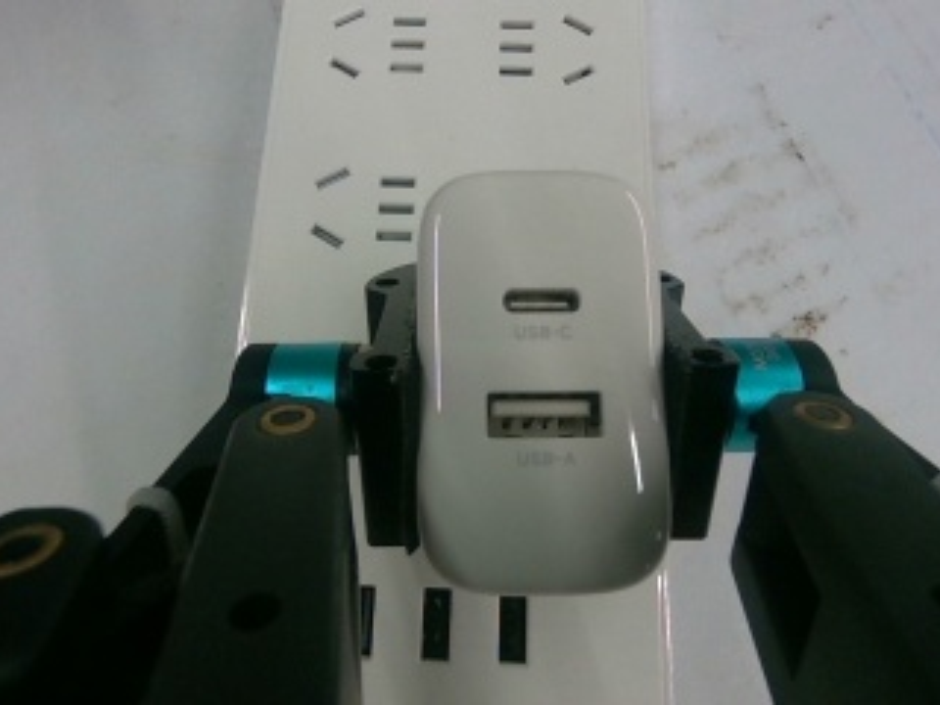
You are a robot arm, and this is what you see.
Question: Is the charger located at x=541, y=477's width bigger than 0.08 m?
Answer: no

